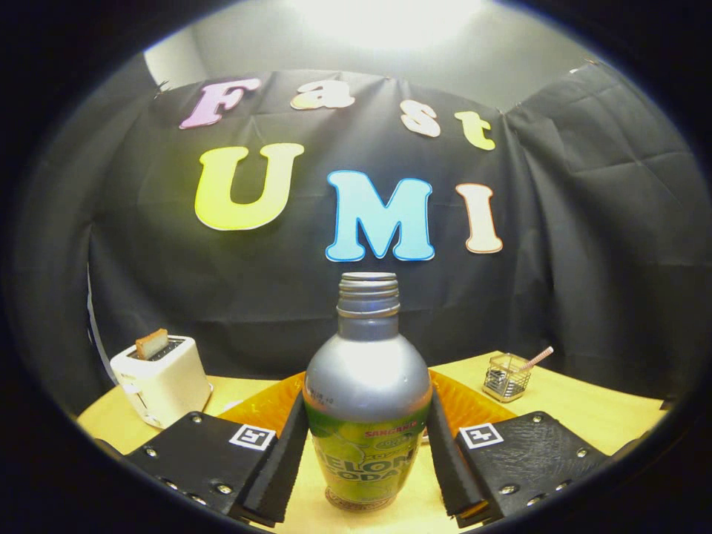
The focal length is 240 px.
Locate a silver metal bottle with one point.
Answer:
(368, 371)

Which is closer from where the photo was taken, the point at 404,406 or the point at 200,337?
the point at 404,406

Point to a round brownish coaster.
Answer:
(360, 501)

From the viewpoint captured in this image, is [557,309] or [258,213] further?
[557,309]

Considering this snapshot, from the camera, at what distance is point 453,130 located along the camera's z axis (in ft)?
2.51

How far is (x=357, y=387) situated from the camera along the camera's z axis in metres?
0.09

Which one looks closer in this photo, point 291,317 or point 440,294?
point 291,317

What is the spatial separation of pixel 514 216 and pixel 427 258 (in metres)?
0.48

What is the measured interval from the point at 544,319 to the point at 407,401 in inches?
36.40

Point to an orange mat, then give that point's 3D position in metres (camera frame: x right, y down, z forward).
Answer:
(473, 404), at (0.054, 0.073, 0.086)

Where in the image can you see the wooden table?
[577, 411]

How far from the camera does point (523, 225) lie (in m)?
0.80

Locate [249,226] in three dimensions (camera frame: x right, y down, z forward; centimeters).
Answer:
(-26.1, -11.5, 55.0)

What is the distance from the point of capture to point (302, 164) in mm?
598

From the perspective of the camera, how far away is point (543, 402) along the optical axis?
28.8 cm

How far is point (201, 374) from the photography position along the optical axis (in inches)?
14.29

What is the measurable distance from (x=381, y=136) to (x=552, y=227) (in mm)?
733

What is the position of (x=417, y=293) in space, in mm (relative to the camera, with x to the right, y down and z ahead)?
(172, 83, 657)

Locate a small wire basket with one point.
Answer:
[506,377]

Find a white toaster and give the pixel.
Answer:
(162, 378)

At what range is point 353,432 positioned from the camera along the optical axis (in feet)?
0.26

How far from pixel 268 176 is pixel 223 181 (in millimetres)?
124

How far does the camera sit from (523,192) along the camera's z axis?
2.635 feet
